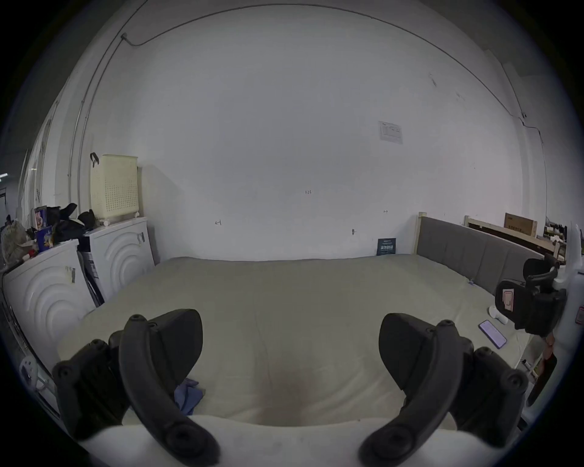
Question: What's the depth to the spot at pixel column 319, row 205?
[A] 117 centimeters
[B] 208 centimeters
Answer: [A] 117 centimeters

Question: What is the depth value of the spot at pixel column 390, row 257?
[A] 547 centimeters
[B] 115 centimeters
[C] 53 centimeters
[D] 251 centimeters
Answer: [B] 115 centimeters

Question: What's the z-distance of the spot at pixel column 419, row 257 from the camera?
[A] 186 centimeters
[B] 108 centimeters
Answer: [B] 108 centimeters

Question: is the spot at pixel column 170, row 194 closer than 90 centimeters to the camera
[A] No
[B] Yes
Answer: [A] No

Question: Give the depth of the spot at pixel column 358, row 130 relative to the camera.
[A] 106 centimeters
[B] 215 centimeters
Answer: [A] 106 centimeters

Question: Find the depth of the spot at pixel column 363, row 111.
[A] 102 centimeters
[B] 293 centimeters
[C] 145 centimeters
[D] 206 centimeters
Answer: [A] 102 centimeters

